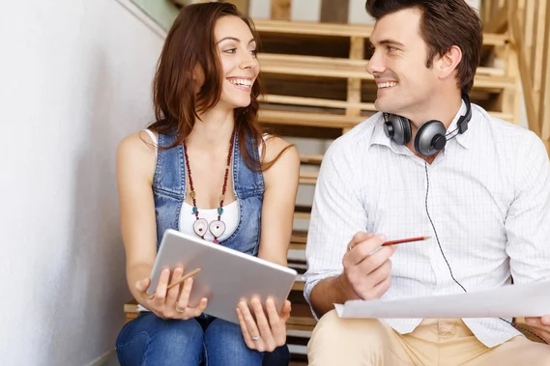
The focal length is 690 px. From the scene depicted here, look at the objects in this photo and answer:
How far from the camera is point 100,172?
1.69 meters

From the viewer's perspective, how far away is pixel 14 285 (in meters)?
1.26

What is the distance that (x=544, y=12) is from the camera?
2249mm

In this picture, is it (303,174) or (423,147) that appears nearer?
(423,147)

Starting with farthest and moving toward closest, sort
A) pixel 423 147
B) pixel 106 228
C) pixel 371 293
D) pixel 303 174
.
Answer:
pixel 303 174, pixel 106 228, pixel 423 147, pixel 371 293

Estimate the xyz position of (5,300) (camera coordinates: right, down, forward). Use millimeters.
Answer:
(-480, 210, 1227)

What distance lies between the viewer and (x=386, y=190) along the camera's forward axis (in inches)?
55.2

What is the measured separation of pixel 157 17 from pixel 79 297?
3.14 ft

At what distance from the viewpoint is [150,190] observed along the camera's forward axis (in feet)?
5.02

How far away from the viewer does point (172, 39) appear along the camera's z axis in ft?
5.31

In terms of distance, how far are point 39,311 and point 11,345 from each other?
4.8 inches

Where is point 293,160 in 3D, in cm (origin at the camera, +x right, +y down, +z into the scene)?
(4, -5, 162)

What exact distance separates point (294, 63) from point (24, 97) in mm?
1341

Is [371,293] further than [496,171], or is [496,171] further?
[496,171]

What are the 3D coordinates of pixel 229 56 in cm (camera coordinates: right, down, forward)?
(-11, -29, 159)

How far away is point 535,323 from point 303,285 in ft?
3.19

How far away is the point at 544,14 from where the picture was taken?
2245 mm

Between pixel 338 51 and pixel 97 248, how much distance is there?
1494mm

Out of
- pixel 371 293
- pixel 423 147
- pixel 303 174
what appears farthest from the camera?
pixel 303 174

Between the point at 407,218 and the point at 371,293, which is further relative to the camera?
the point at 407,218

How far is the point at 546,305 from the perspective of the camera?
1052 mm

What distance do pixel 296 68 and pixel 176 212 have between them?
1.02m

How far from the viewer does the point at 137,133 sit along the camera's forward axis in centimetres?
158
